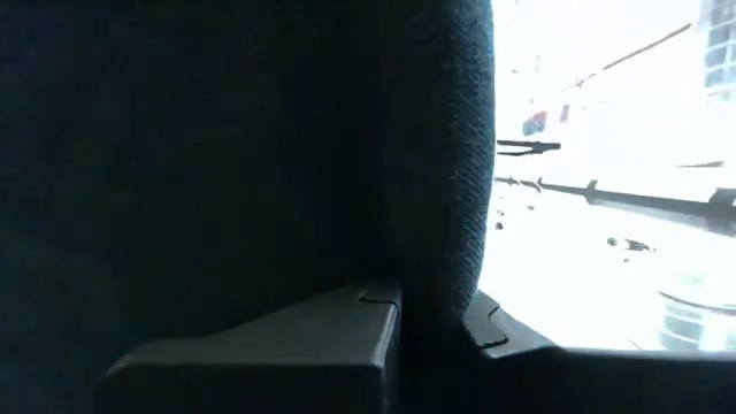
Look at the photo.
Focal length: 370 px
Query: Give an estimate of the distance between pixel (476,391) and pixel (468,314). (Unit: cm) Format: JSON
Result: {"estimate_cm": 1.7}
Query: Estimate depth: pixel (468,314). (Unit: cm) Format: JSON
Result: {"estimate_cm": 7.1}
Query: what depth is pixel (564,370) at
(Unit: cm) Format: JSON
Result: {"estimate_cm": 3.6}
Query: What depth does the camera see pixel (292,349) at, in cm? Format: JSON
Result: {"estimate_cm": 4.8}
